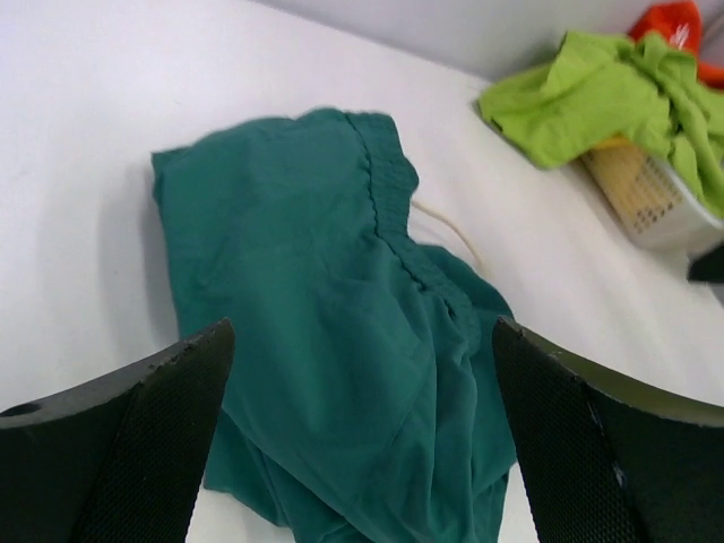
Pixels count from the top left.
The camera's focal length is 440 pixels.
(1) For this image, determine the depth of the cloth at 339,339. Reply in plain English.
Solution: 214 mm.
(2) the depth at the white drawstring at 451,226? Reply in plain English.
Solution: Maybe 480 mm.
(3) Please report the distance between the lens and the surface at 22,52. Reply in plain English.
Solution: Somewhere near 353 mm.
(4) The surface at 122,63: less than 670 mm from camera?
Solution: Yes
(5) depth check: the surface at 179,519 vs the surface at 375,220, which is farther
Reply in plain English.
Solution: The surface at 375,220 is farther.
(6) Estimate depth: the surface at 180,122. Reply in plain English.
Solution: That's 388 mm.
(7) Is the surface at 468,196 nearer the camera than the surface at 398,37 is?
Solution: Yes
